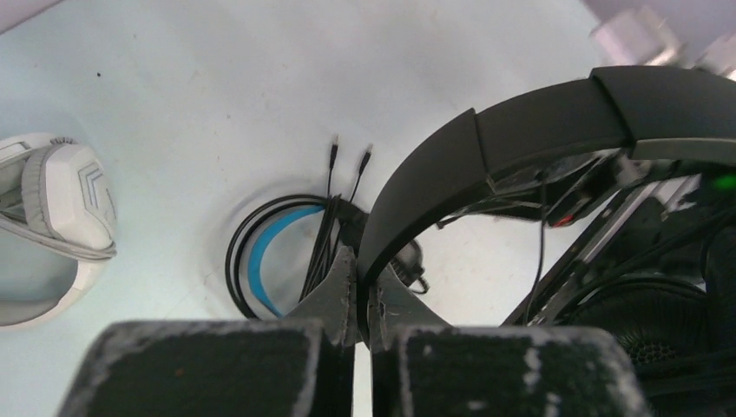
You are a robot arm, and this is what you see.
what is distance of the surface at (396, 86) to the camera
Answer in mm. 541 millimetres
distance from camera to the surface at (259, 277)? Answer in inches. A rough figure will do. 17 inches
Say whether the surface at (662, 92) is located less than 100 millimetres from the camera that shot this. yep
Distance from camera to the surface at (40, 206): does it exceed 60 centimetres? nope
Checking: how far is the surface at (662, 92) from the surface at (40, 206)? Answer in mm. 461 millimetres
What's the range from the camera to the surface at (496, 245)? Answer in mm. 530 millimetres
